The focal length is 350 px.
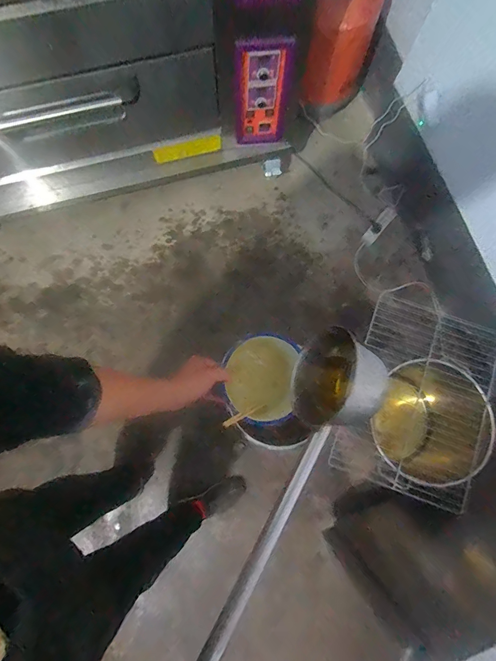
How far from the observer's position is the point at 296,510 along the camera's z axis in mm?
1430

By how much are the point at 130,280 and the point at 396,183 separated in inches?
48.70

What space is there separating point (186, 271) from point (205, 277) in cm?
8.9

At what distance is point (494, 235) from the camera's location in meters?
1.253

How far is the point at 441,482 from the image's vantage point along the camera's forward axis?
1011 millimetres

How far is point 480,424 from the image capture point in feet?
3.286

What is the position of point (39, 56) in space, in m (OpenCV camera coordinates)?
(-0.541, -0.712, 0.901)

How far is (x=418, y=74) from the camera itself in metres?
1.214

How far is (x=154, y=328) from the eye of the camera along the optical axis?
4.942 feet

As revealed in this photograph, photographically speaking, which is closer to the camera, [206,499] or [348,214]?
[206,499]

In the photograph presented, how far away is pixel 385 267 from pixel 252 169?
71.7 cm

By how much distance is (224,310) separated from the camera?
1557 mm

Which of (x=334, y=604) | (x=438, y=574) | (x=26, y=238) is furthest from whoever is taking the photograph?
(x=26, y=238)

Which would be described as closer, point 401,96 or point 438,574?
point 438,574

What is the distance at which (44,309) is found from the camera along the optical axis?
1500mm

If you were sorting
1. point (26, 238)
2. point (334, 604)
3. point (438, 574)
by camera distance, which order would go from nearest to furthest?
point (438, 574)
point (334, 604)
point (26, 238)

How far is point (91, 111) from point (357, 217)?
109.6cm

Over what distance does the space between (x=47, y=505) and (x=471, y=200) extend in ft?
6.030

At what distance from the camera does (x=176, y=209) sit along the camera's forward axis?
1.567m

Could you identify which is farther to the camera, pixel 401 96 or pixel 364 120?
pixel 364 120

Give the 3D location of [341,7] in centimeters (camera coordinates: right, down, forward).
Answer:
(31.0, -107.1, 114.9)

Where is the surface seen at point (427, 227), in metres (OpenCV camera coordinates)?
(0.748, -0.428, 1.442)

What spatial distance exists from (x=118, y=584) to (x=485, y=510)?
1228 mm
